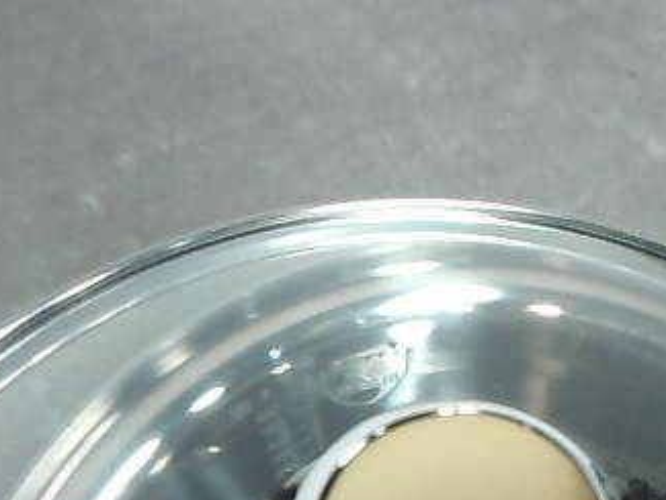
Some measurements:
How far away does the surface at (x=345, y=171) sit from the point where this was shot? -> 0.485 metres.
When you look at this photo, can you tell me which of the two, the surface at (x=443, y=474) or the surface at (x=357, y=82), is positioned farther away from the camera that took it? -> The surface at (x=357, y=82).
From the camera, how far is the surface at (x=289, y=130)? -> 0.509 metres.
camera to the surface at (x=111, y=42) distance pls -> 0.573 metres.
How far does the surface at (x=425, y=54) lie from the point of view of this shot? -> 0.539 metres.
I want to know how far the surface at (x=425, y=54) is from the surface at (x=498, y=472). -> 0.453 metres.
